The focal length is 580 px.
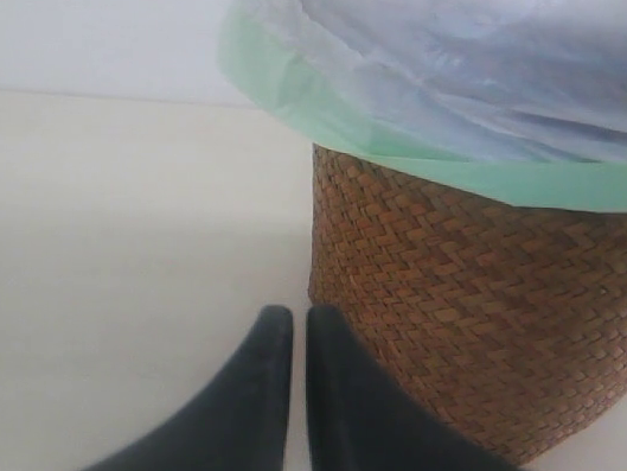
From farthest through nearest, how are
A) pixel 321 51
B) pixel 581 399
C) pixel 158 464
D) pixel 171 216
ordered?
1. pixel 171 216
2. pixel 581 399
3. pixel 321 51
4. pixel 158 464

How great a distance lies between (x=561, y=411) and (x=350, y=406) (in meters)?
0.229

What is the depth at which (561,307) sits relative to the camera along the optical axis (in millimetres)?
228

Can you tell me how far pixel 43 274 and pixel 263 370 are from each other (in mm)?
359

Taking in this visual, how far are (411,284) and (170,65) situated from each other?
17.60 inches

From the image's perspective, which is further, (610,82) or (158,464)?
(610,82)

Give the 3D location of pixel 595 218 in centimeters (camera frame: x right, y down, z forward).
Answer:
(9.7, -0.6, 20.3)

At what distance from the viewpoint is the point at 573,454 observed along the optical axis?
315mm

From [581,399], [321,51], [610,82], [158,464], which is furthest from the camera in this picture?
[581,399]

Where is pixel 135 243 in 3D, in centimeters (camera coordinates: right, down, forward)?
(-13.3, 0.6, 43.7)

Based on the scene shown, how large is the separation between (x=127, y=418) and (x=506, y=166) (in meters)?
0.239

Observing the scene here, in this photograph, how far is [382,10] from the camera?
0.181 meters

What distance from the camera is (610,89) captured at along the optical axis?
0.537 ft

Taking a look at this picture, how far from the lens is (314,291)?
0.366 meters

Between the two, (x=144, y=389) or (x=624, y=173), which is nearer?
(x=624, y=173)

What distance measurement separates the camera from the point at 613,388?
0.908 feet

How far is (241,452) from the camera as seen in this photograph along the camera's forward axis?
6.6 centimetres

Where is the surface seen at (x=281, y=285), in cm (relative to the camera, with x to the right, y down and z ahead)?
(-2.3, 3.5, 41.1)

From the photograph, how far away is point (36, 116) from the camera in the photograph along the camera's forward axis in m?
0.591

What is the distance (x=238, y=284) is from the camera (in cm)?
40.9

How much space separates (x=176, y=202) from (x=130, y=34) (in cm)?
21.7

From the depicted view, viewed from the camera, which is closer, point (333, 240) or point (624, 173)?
point (624, 173)

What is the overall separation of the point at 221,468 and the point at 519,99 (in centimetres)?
14.6
